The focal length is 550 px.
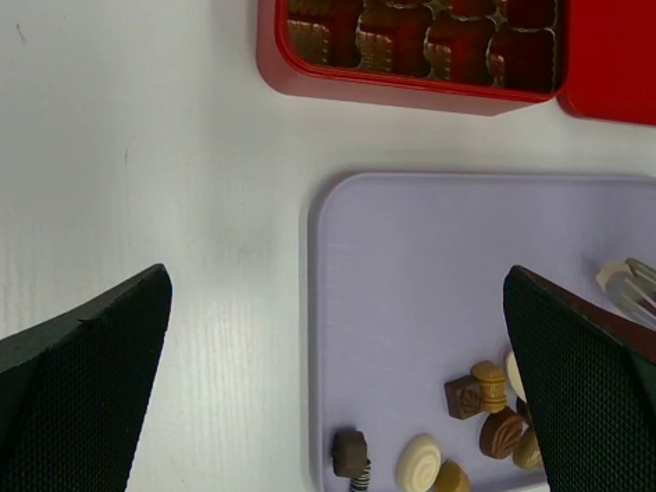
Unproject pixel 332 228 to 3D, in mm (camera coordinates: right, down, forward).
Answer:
(3, -11, 341)

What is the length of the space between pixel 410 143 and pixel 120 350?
10.68 inches

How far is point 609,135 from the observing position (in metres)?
0.405

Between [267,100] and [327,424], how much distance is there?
203mm

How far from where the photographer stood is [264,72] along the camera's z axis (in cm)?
31.4

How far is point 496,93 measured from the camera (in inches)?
12.23

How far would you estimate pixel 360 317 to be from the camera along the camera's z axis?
0.350m

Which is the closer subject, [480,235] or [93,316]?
[93,316]

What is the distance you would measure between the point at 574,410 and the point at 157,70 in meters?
0.278

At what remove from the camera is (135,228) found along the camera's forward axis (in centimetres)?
30.7

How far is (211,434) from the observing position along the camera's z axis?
0.328 metres

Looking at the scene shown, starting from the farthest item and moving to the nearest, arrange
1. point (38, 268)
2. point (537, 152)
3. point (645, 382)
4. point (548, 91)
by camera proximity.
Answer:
point (537, 152)
point (548, 91)
point (38, 268)
point (645, 382)

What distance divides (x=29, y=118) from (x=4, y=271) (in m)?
0.081

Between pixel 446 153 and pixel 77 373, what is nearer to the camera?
pixel 77 373

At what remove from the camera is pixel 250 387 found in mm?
334

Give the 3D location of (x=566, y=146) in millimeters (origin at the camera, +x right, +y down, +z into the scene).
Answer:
(177, -74, 393)

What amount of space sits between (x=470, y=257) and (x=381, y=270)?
6.6 cm

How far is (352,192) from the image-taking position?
34.4 centimetres

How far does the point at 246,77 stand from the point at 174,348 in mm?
163

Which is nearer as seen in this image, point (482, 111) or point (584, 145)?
point (482, 111)

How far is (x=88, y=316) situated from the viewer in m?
0.110

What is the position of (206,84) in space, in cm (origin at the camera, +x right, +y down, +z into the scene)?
(-7.0, -9.4, 31.3)

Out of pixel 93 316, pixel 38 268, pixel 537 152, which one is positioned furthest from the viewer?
pixel 537 152
